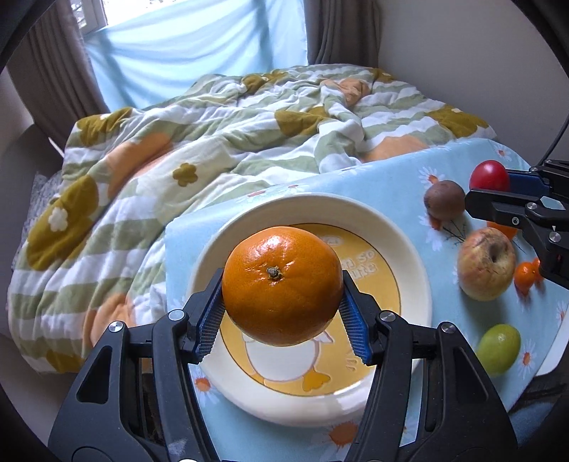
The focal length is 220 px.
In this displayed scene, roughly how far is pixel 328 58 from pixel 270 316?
1.481 meters

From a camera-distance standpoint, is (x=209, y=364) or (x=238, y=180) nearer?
(x=209, y=364)

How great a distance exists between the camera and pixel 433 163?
0.274 metres

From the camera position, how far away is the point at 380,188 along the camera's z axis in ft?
0.829

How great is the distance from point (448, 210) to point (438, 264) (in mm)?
63

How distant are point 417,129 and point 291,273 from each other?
2.315 feet

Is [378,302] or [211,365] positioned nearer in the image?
[211,365]

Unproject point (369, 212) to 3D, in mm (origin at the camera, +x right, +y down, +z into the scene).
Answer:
(80, -5, 192)

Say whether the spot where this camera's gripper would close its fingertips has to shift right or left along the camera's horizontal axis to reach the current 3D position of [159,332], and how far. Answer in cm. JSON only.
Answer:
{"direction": "left", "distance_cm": 4.3}

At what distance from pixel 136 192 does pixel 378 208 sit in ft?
1.791

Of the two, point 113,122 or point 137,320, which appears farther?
point 113,122

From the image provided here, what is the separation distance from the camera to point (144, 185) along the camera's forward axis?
485 mm

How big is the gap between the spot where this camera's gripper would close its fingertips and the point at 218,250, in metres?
0.084

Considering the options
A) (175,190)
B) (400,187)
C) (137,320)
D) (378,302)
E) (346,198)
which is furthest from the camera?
(175,190)

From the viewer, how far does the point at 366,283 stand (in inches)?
7.19

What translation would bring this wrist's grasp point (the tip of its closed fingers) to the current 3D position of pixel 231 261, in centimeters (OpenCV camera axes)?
(-2.3, -1.6, -3.7)

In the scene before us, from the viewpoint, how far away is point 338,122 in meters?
0.510

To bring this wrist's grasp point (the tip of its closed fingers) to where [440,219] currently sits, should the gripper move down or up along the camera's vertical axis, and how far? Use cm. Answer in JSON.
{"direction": "up", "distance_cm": 3.3}

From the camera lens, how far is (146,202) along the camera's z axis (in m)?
0.469

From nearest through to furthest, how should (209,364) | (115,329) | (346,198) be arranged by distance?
(115,329), (209,364), (346,198)

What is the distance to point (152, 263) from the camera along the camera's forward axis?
0.425 m

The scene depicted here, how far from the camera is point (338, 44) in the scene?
1.016 m

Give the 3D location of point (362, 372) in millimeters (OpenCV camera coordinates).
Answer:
(65, 126, 137)

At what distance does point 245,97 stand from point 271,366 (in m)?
0.966

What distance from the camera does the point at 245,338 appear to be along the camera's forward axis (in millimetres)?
164

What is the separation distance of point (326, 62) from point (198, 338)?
150.0 centimetres

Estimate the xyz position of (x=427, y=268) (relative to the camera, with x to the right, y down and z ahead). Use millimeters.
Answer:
(150, 53, 188)
